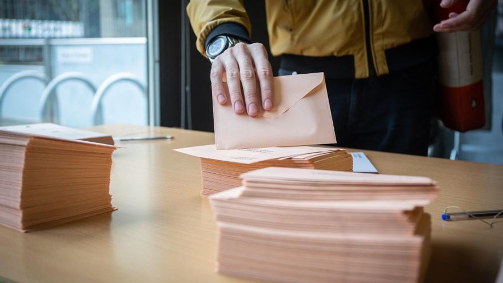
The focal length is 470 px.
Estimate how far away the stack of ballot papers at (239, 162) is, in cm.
76.4
